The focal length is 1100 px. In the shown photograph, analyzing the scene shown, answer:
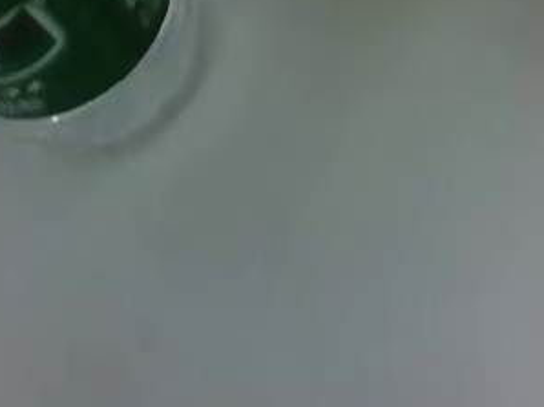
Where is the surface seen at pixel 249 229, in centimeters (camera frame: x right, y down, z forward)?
(-0.5, 0.6, 24.7)

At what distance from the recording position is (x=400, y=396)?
0.744ft

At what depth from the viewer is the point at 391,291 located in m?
0.23

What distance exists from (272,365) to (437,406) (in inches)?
1.39

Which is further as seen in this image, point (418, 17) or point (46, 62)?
point (418, 17)

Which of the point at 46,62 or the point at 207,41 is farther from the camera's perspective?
the point at 207,41

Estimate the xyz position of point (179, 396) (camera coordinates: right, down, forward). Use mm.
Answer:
(-20, 41, 238)

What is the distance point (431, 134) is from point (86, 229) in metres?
0.08

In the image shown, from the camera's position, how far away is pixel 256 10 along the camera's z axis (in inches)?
10.39

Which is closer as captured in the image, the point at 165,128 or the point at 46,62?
the point at 46,62

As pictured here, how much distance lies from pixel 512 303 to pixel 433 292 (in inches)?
0.63

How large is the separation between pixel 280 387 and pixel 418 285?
3.6cm

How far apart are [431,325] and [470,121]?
4.6 cm

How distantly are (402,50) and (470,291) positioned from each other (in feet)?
0.19

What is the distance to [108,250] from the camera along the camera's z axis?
0.25 m

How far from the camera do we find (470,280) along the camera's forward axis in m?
0.23

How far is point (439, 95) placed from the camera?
0.24m

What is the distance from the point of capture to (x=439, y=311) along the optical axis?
0.756 feet

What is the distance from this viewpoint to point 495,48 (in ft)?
0.81

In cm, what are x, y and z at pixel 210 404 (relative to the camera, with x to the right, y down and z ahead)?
(-1.3, 4.3, 23.6)

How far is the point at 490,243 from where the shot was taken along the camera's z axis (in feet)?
0.76
